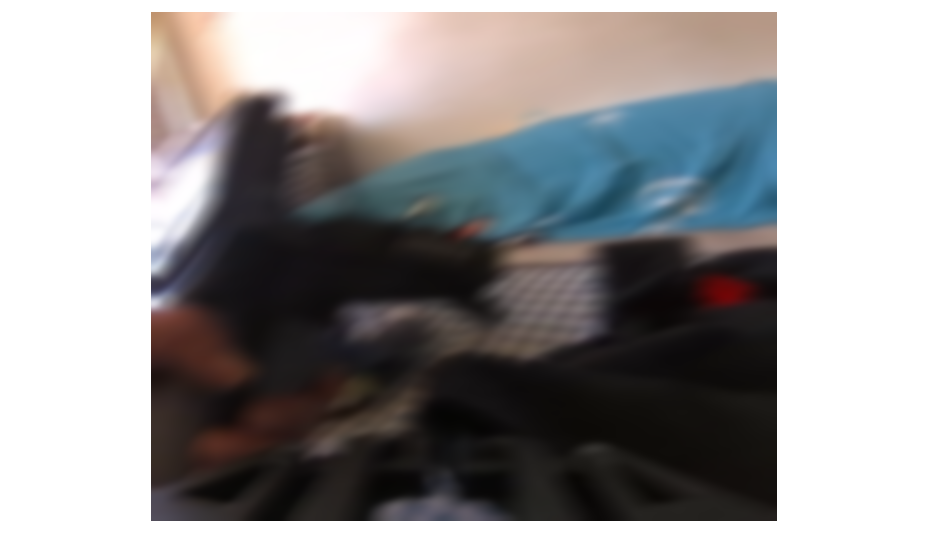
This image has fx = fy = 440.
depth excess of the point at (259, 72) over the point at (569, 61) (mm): 408
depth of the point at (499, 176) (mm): 619
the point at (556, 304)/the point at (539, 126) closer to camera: point at (556, 304)
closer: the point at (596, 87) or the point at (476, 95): point at (596, 87)
